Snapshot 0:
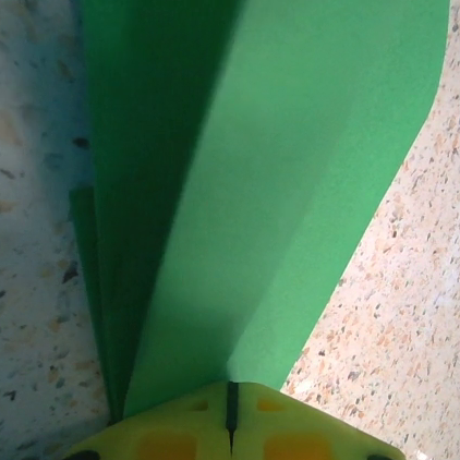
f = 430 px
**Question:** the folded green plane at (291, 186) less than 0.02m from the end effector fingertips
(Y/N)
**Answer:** N

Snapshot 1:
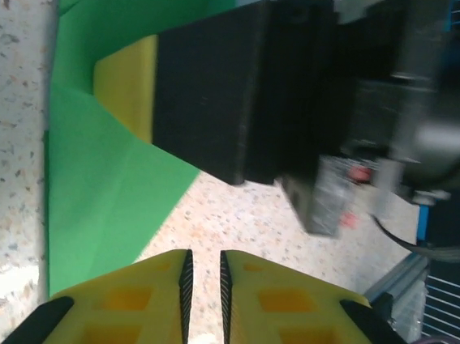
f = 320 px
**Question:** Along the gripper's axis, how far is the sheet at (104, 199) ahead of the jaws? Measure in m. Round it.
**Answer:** 0.05m along the approach axis.

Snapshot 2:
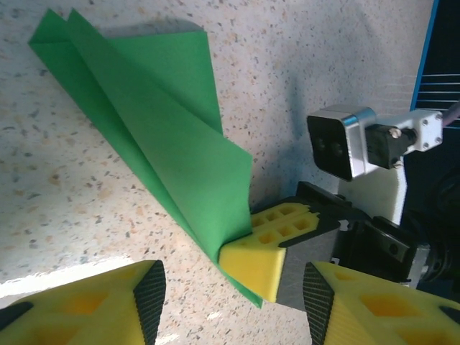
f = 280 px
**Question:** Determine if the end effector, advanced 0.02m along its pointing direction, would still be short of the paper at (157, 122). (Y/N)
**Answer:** Y

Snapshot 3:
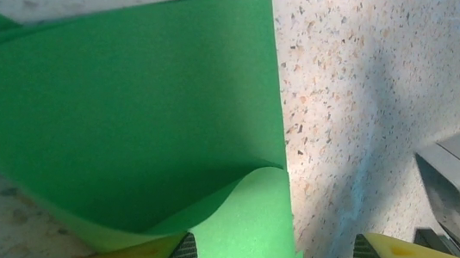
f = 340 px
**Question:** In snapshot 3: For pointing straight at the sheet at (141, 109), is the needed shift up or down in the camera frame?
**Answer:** Looks like up.

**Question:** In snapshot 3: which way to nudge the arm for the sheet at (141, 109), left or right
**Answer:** The answer is left.

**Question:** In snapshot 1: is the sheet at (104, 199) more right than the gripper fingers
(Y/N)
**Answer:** N

